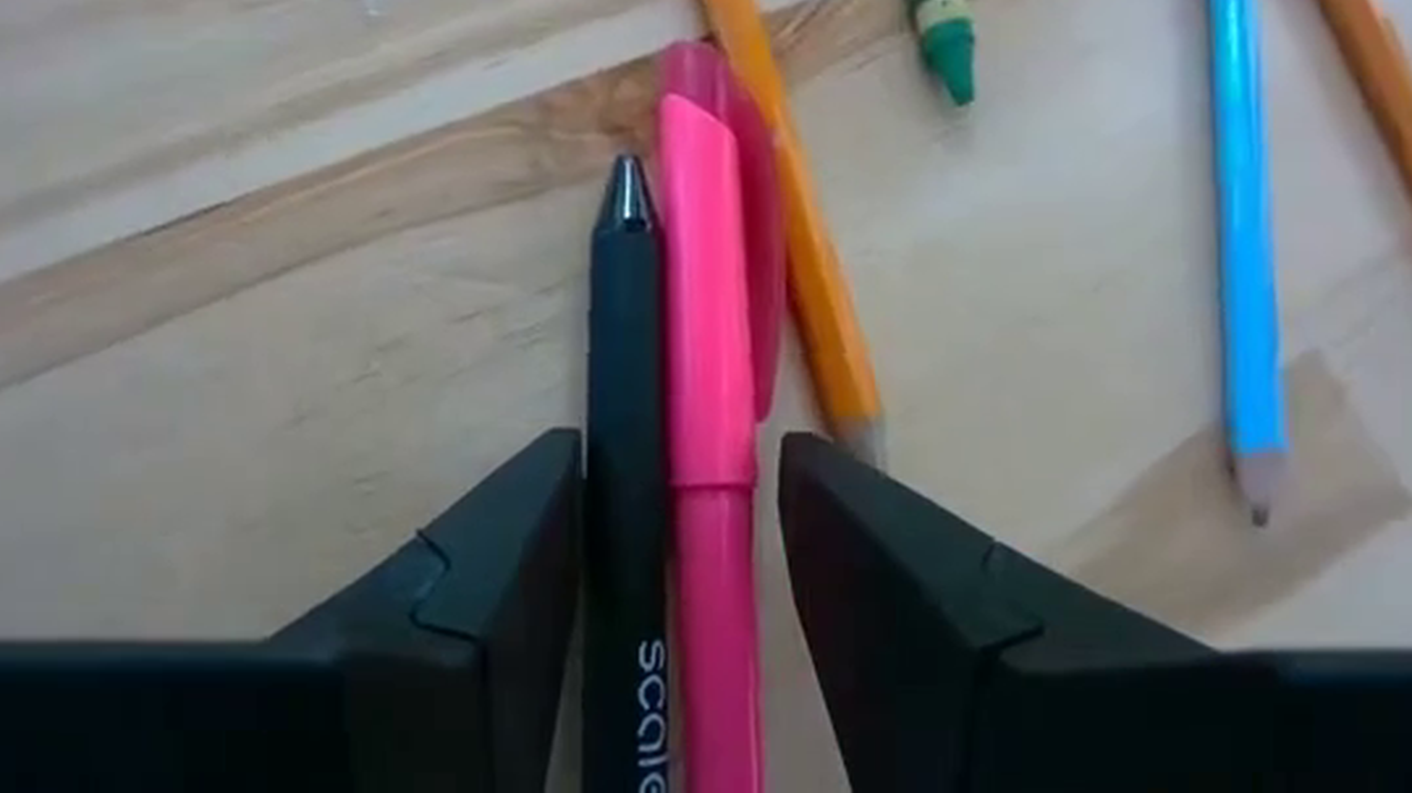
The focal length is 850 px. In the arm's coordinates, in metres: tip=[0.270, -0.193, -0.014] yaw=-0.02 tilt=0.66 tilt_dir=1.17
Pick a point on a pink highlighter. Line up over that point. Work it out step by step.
Pink highlighter: pixel (713, 401)
Where the gripper would land: (686, 476)
Error right in the image ≈ -0.004 m
Error up in the image ≈ 0.006 m
Image right, in the arm's axes = (cos(yaw), sin(yaw)) = (cos(-0.02), sin(-0.02)) = (1.000, -0.020)
Image up, in the arm's axes = (-sin(yaw), cos(yaw)) = (0.020, 1.000)
Move = error right × image right + error up × image up = -0.004 × (1.000, -0.020) + 0.006 × (0.020, 1.000) = (-0.004, 0.006) m
Goal = tip + move = (0.270, -0.193) + (-0.004, 0.006) = (0.266, -0.187) m
Distance to move = √((-0.004)² + 0.006²) = 0.007 m
Already lined up (within 0.02 m)? 0.007 < 0.02, so yes
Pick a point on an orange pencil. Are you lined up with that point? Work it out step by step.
Orange pencil: pixel (808, 249)
Where the gripper would land: (686, 476)
Error right in the image ≈ 0.010 m
Error up in the image ≈ 0.025 m
Image right, in the arm's axes = (cos(yaw), sin(yaw)) = (cos(-0.02), sin(-0.02)) = (1.000, -0.020)
Image up, in the arm's axes = (-sin(yaw), cos(yaw)) = (0.020, 1.000)
Move = error right × image right + error up × image up = 0.010 × (1.000, -0.020) + 0.025 × (0.020, 1.000) = (0.011, 0.025) m
Goal = tip + move = (0.270, -0.193) + (0.011, 0.025) = (0.281, -0.168) m
Distance to move = √(0.011² + 0.025²) = 0.027 m
Lined up (within 0.02 m)? 0.027 ≥ 0.02, so no
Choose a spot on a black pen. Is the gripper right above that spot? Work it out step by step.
Black pen: pixel (622, 480)
Where the gripper would land: (686, 476)
Error right in the image ≈ -0.013 m
Error up in the image ≈ -0.002 m
Image right, in the arm's axes = (cos(yaw), sin(yaw)) = (cos(-0.02), sin(-0.02)) = (1.000, -0.020)
Image up, in the arm's axes = (-sin(yaw), cos(yaw)) = (0.020, 1.000)
Move = error right × image right + error up × image up = -0.013 × (1.000, -0.020) + (-0.002) × (0.020, 1.000) = (-0.013, -0.002) m
Goal = tip + move = (0.270, -0.193) + (-0.013, -0.002) = (0.257, -0.195) m
Distance to move = √((-0.013)² + (-0.002)²) = 0.013 m
Lined up (within 0.02 m)? 0.013 < 0.02, so yes
